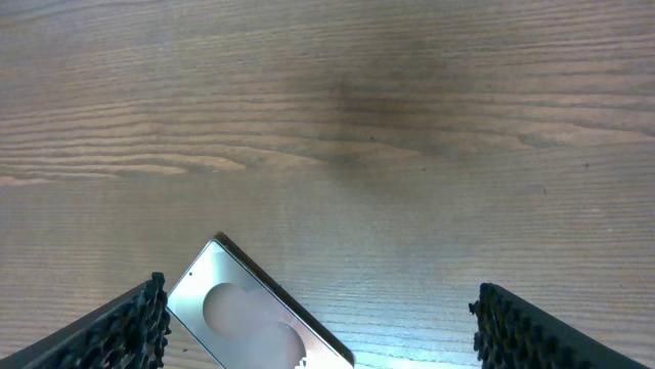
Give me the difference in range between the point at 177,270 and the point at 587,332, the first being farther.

Approx. 6.1cm

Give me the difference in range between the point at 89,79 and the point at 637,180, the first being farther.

Approx. 10.2cm

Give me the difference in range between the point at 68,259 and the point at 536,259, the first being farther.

Approx. 6.9cm

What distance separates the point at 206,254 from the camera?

Approx. 29.4cm

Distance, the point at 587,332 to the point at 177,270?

Approx. 34.2cm

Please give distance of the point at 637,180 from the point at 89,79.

Approx. 52.4cm

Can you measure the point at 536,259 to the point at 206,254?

Approx. 27.5cm

